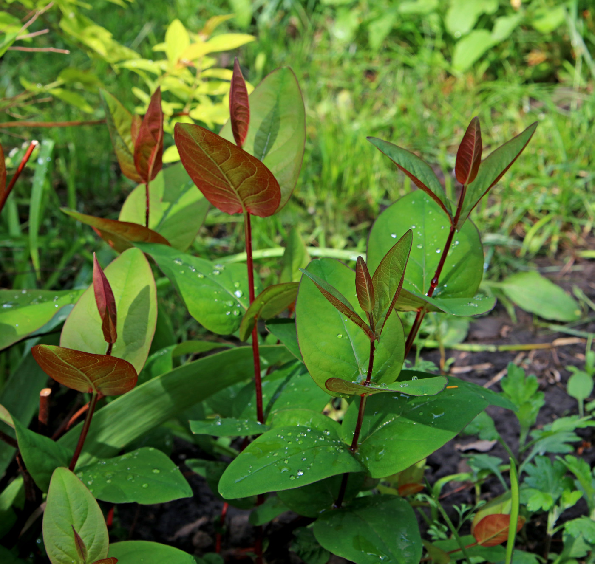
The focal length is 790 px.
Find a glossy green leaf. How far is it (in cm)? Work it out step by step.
Pixel: (166, 399)
Edge pixels: (68, 447), (284, 347)
Size in pixels = sqrt((284 - 68)^2 + (447 - 347)^2) = 238 px
True size: about 11.5 cm
Distance from the camera = focal length * true size / size in pixels = 790 * 11.5 / 238 = 38.2 cm
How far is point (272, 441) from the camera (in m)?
0.325
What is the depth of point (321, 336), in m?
0.329
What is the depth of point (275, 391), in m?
0.388
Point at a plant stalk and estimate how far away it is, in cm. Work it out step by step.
Pixel: (84, 430)
Edge pixels: (71, 470), (96, 391)
Size in pixels = sqrt((96 - 71)^2 + (470 - 391)^2) = 83 px
True size: about 3.6 cm
Distance from the camera = focal length * true size / size in pixels = 790 * 3.6 / 83 = 34.3 cm
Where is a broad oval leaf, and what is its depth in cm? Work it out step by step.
Pixel: (276, 128)
Edge pixels: (273, 71), (281, 207)
Size in pixels = sqrt((281 - 273)^2 + (207 - 71)^2) = 136 px
True size: about 6.0 cm
Distance from the camera = focal length * true size / size in pixels = 790 * 6.0 / 136 = 34.9 cm
